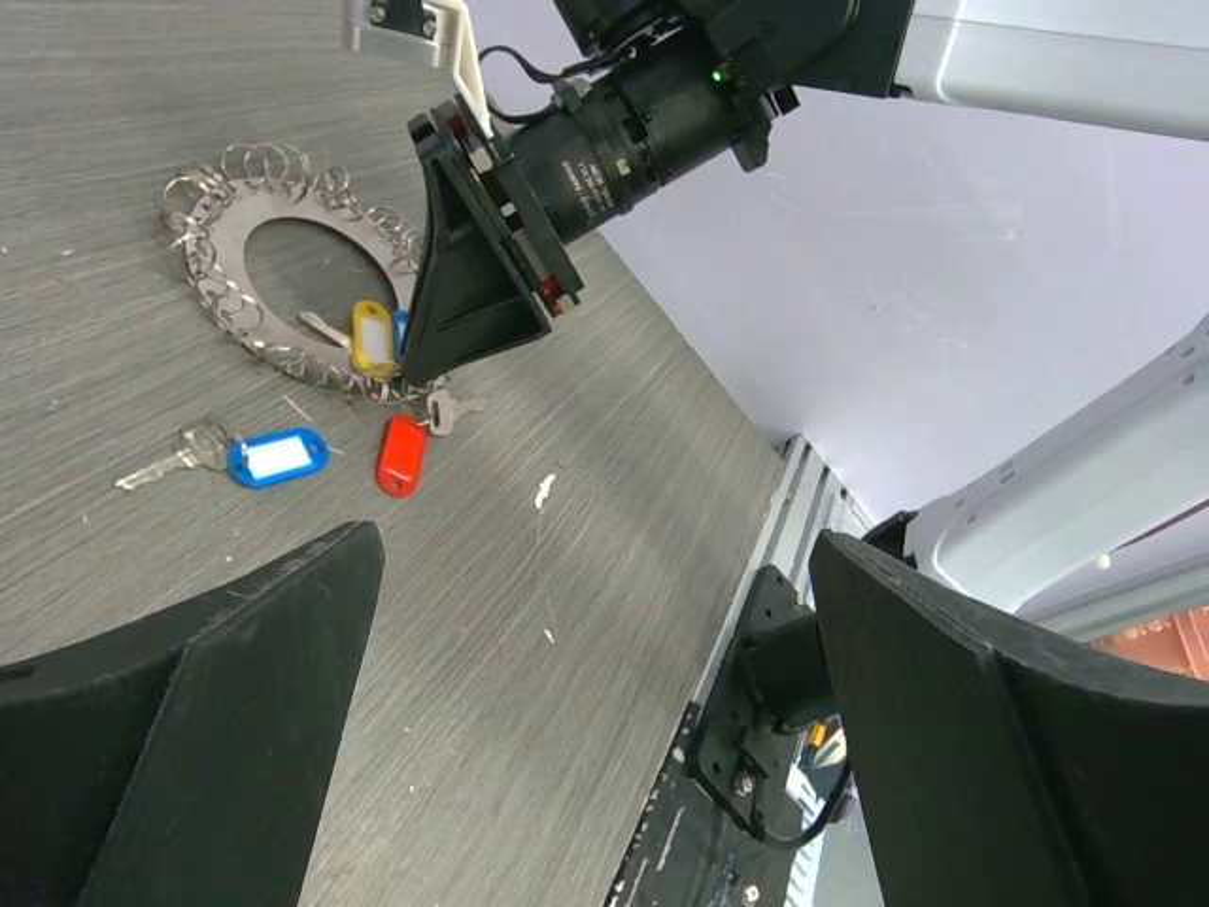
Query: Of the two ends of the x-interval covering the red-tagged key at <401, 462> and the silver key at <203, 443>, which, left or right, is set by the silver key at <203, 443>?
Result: left
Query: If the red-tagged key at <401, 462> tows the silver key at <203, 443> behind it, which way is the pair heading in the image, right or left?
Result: right
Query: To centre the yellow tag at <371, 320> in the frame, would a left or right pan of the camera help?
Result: left
